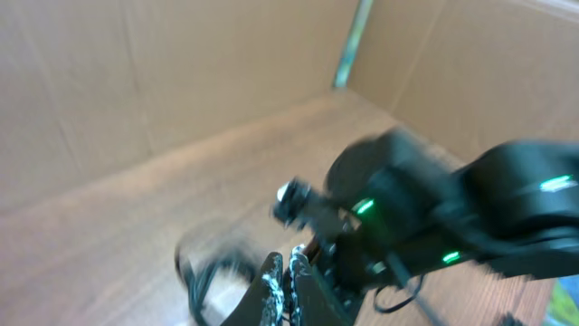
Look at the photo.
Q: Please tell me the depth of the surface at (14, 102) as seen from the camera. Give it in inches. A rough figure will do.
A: 18 in
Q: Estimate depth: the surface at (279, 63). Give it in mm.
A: 827 mm
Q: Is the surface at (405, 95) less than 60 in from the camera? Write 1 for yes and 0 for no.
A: 1
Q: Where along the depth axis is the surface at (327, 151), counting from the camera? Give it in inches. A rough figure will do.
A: 33 in
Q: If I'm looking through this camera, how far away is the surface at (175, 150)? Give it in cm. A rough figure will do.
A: 73 cm
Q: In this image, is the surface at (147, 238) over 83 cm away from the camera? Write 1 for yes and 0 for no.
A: 0
